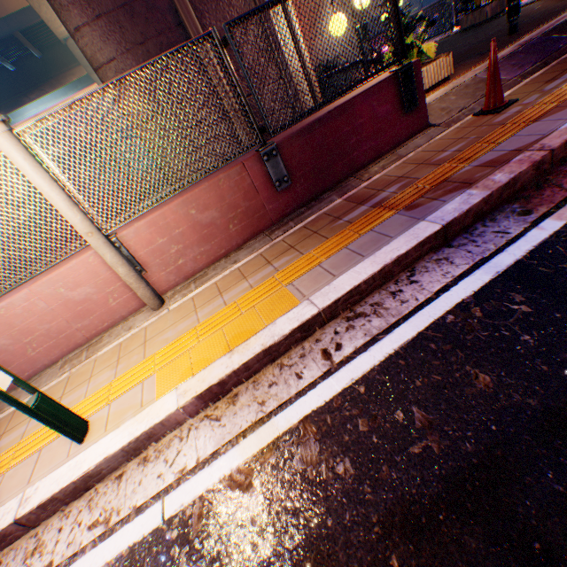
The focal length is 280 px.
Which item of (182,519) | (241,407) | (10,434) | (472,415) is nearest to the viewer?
(472,415)

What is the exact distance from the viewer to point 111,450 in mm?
2193

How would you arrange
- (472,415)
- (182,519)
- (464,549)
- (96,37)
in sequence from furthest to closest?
(96,37), (182,519), (472,415), (464,549)

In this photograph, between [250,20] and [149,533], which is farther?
[250,20]

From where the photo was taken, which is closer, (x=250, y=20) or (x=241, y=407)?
(x=241, y=407)

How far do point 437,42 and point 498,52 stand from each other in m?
8.14

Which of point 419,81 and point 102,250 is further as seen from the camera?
point 419,81

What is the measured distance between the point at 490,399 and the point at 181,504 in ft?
6.58

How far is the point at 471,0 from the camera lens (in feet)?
32.9

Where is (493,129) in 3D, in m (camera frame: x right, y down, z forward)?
(2.69, -1.97, 3.64)

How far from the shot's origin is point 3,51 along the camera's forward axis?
53.1 feet

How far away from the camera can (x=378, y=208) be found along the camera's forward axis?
3322mm

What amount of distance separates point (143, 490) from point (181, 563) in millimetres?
625

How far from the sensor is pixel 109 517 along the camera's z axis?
199 cm

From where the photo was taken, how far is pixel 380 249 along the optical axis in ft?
8.86

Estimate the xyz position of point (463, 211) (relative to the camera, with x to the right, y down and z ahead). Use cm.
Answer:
(166, -67, 261)

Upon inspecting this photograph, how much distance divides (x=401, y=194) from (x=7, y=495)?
4695mm

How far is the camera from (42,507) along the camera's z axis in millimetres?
2119

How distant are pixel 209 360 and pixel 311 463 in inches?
48.2

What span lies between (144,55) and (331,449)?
5393 mm

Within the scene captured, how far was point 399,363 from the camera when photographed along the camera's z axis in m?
1.96

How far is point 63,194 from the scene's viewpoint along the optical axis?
9.57 feet

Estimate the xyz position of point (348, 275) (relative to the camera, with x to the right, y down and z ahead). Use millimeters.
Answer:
(598, -77, 2605)
